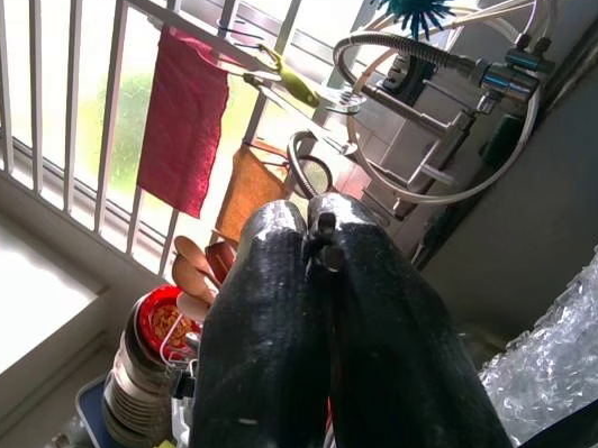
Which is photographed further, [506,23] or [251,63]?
[251,63]

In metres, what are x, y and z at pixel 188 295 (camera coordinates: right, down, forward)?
(-0.224, 0.146, 0.902)

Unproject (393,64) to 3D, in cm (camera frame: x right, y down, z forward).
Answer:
(12.9, -21.7, 61.9)

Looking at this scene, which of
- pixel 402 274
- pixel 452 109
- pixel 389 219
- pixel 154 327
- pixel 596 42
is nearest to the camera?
pixel 402 274

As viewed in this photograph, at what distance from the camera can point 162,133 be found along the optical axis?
2.915 feet

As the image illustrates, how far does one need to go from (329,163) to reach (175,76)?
32.6 cm

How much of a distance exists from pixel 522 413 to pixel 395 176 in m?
0.516

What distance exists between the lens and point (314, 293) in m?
0.065

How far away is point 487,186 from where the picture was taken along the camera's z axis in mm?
575

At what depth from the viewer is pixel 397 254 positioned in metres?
0.073

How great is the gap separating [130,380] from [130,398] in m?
0.049

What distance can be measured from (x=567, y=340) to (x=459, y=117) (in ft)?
1.536

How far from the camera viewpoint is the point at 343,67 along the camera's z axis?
1.953ft

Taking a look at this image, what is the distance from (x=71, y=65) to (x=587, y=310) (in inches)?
42.89

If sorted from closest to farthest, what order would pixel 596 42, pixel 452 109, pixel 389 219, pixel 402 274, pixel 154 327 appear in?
pixel 402 274 < pixel 596 42 < pixel 452 109 < pixel 389 219 < pixel 154 327

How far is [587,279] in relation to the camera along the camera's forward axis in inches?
6.58

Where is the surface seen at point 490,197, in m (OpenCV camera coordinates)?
(0.245, -0.034, 0.585)

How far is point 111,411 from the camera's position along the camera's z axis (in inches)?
43.20

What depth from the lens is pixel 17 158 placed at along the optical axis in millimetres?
1261

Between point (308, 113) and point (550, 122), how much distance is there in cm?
32.4

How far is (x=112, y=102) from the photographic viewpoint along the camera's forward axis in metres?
0.986

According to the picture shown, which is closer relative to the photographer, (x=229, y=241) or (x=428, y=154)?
(x=428, y=154)

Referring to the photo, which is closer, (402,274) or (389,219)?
(402,274)
